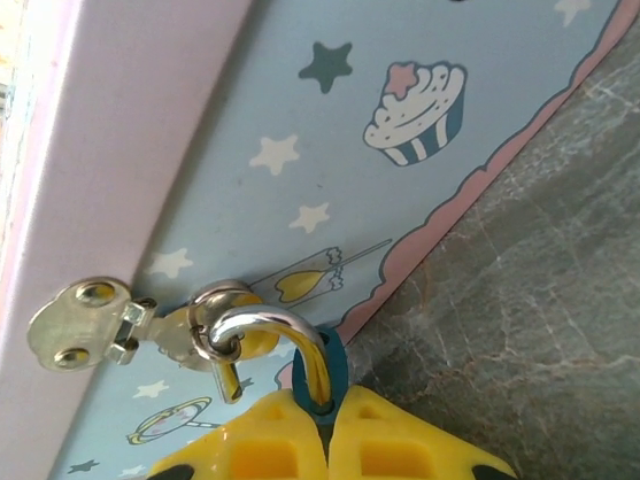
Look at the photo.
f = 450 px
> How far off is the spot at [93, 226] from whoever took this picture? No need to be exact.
6 cm
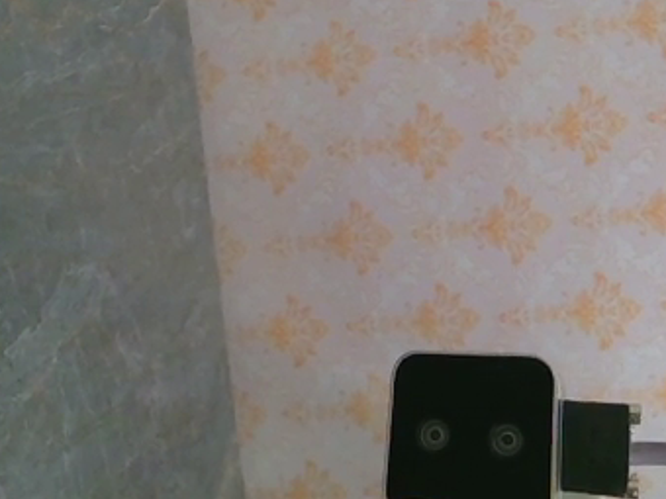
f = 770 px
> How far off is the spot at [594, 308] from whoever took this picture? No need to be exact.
59 cm
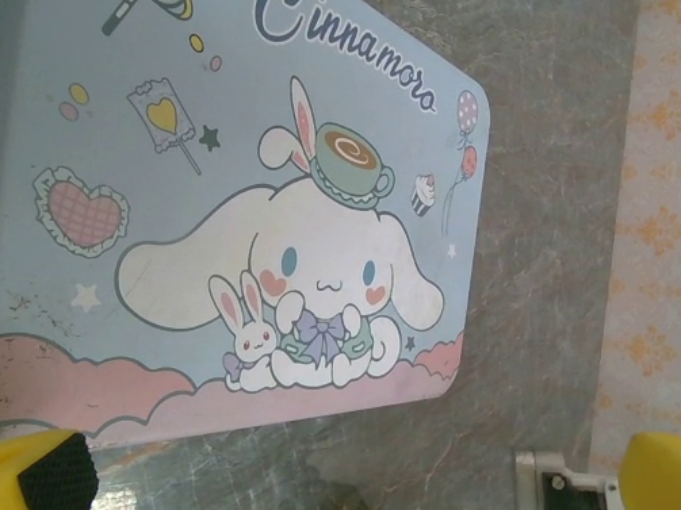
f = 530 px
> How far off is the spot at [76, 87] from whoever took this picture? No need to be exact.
11 cm
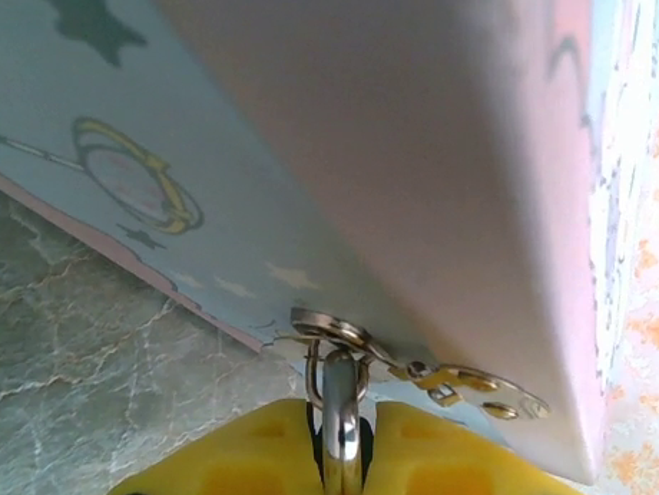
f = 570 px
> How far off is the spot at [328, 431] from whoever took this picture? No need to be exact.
7 cm
